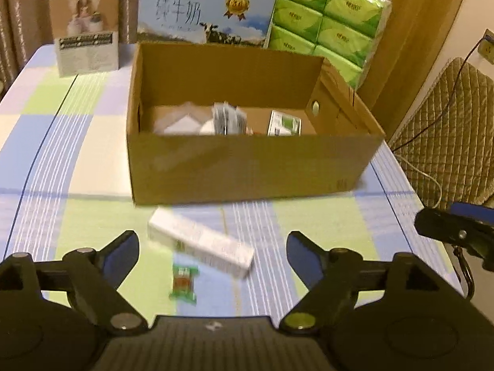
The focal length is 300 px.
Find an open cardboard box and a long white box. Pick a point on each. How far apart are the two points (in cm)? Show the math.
Open cardboard box: pixel (249, 165), depth ≈ 35.1 cm
Long white box: pixel (202, 243), depth ≈ 32.1 cm
Offset across the image ≈ 10.2 cm
Depth offset = 35.1 − 32.1 = 3.0 cm
Distance = √(offset across the image² + depth offset²) = √(10.2² + 3.0²) = 10.6 cm
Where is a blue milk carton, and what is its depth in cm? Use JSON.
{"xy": [208, 12], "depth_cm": 53.9}
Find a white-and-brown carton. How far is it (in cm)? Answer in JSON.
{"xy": [86, 26], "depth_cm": 49.0}
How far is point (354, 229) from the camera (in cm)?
40.5
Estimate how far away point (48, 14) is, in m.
1.26
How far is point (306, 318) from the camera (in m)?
0.06
